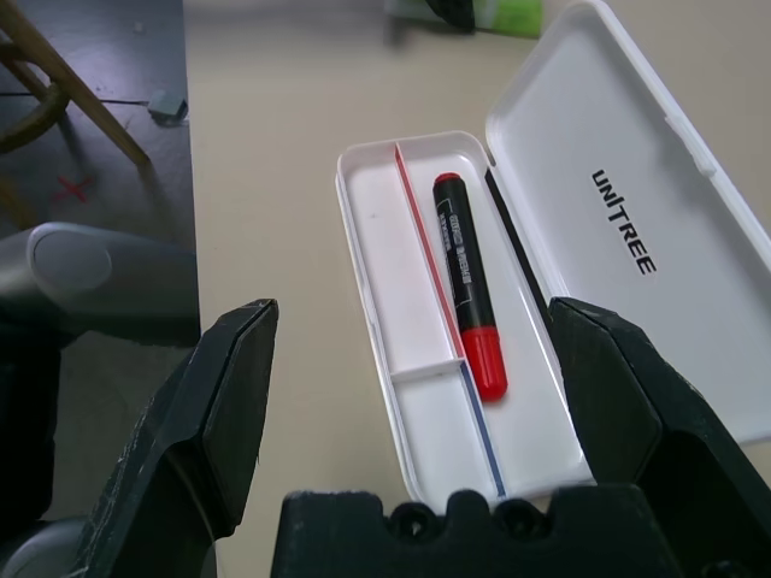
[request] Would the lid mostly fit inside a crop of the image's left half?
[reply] no
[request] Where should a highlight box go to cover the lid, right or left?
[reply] right
